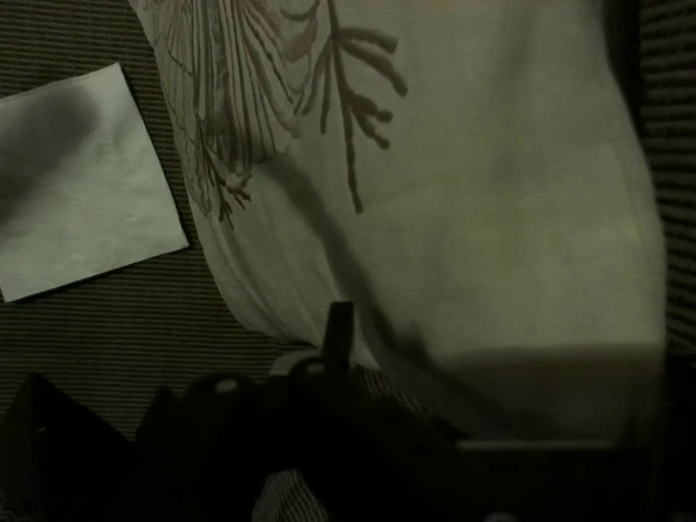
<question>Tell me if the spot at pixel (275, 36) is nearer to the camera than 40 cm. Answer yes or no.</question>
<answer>yes</answer>
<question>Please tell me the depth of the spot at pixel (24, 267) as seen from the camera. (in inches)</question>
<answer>Its depth is about 19.4 in.</answer>
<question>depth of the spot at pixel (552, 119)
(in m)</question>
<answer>Around 0.125 m.</answer>
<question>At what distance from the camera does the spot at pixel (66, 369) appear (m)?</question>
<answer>Looks like 0.514 m.</answer>
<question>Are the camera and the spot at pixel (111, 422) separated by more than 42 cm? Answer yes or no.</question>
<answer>yes</answer>
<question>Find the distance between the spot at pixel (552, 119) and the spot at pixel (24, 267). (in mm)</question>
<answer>It's about 500 mm.</answer>
